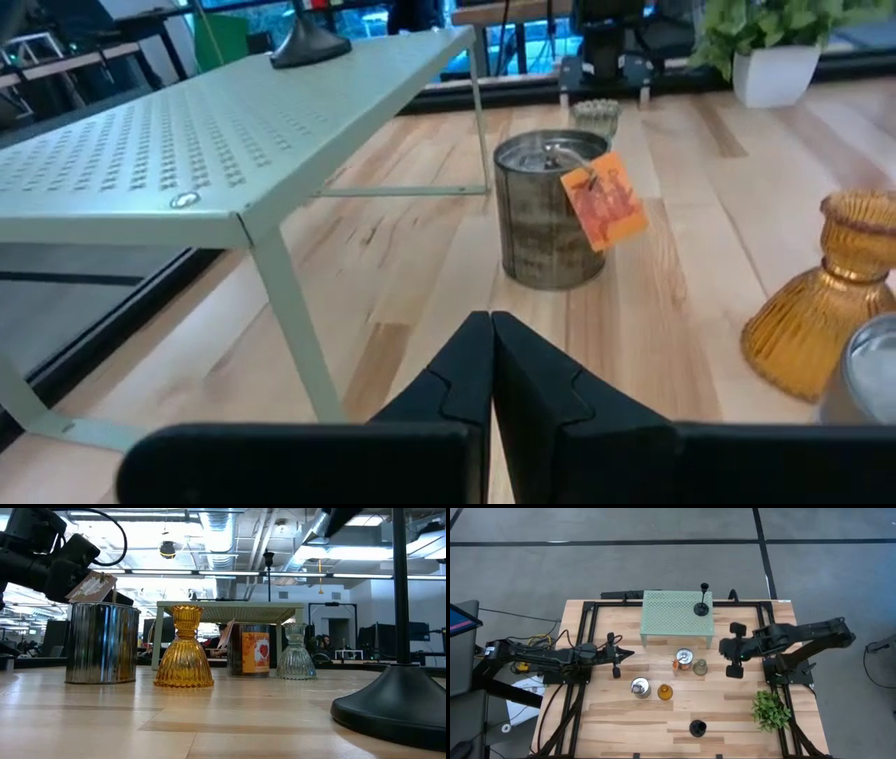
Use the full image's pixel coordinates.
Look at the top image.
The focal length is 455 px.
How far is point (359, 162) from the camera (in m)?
0.591
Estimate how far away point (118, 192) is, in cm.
17.0
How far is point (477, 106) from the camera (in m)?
0.421
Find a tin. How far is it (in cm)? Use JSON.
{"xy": [553, 211], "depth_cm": 28.2}
